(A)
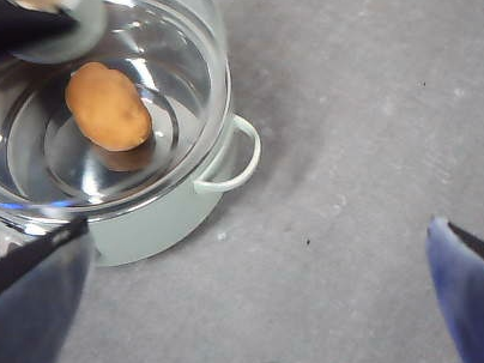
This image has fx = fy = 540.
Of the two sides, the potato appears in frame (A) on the left.
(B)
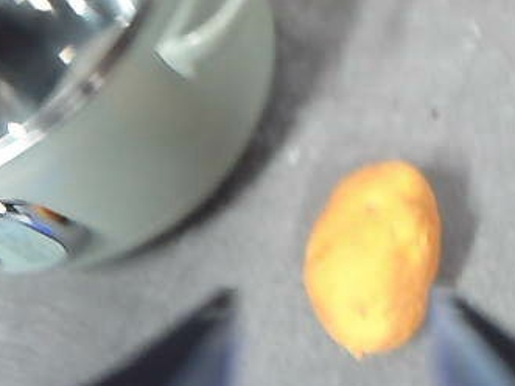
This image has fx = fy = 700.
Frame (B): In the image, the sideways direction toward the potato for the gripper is right.
